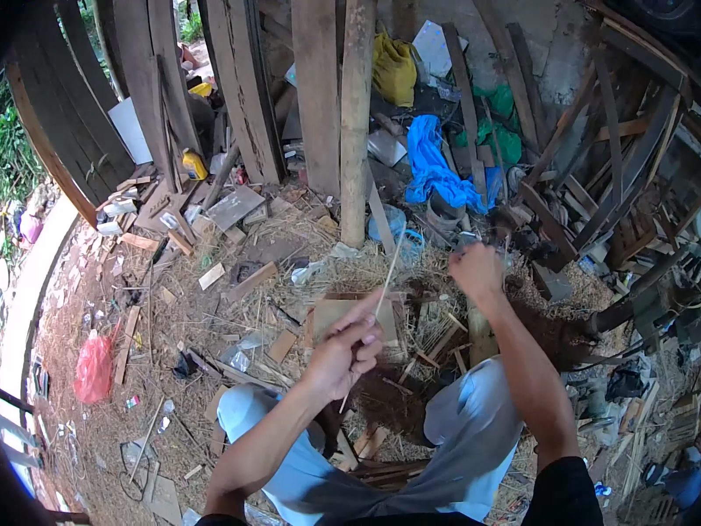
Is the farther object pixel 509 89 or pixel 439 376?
pixel 509 89

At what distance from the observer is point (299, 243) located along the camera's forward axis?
108.7cm

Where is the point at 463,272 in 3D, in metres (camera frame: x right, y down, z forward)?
(0.173, 0.015, 0.391)

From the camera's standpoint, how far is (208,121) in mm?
1275

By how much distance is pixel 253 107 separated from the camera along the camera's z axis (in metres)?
0.928

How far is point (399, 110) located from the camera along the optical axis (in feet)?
2.950

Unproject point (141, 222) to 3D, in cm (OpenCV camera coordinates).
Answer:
(-122.9, -22.2, 120.8)

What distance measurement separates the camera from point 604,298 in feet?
2.544

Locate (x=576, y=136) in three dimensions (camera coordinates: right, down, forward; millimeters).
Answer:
(1085, -608, 847)

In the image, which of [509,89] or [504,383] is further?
[509,89]

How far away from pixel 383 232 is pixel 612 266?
1.372 metres

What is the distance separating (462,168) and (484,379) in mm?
1000

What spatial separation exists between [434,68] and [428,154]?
1.327 feet

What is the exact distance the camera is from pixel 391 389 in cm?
75.4

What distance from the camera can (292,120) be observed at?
1.175 meters

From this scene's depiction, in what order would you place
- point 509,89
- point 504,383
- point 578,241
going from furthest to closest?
point 509,89, point 578,241, point 504,383

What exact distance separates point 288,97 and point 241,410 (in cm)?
135.2

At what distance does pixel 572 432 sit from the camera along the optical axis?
0.680 feet

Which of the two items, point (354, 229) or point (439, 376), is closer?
point (439, 376)

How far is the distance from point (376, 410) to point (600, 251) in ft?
4.119

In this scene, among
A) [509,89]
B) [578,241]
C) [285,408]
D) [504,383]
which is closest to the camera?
[285,408]

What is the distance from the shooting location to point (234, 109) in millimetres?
965

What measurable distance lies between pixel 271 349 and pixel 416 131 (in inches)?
36.42
